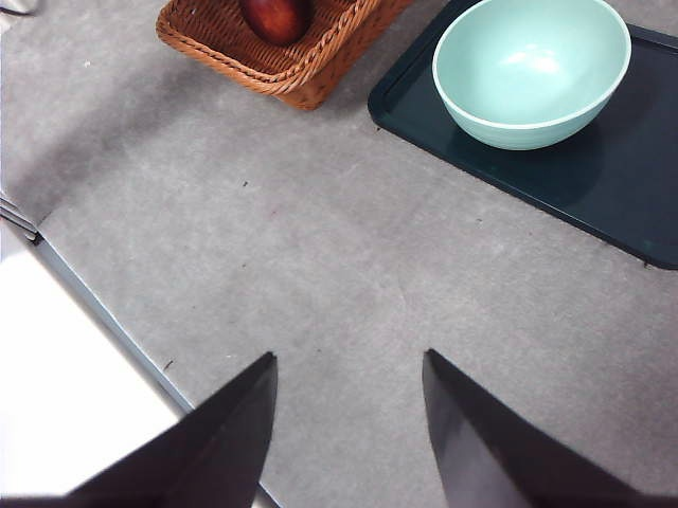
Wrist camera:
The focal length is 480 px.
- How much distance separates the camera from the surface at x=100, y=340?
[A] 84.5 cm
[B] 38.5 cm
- B
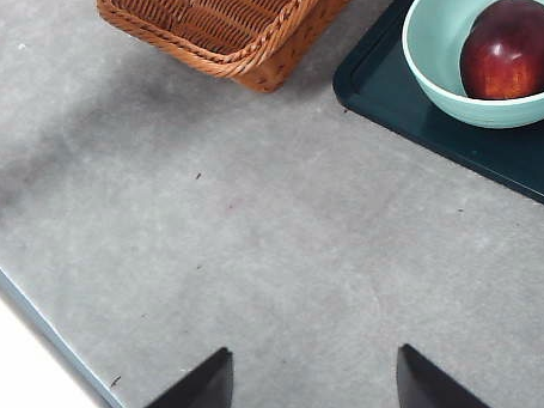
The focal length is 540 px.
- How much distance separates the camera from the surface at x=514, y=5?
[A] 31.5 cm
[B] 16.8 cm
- A
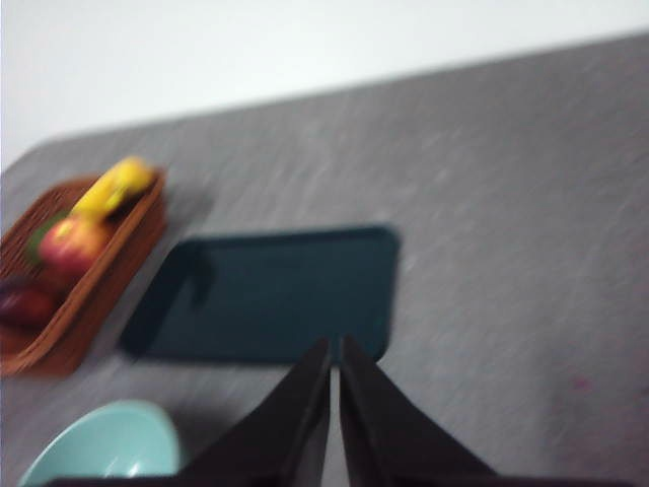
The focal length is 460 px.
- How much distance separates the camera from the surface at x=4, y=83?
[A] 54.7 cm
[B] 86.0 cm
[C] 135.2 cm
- B
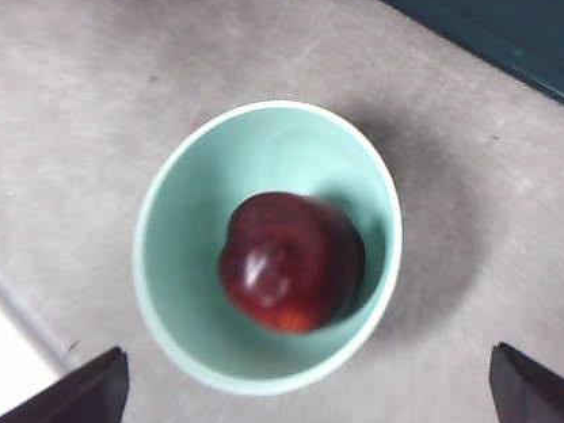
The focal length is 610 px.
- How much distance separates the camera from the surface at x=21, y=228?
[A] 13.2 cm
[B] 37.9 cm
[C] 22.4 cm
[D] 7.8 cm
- B
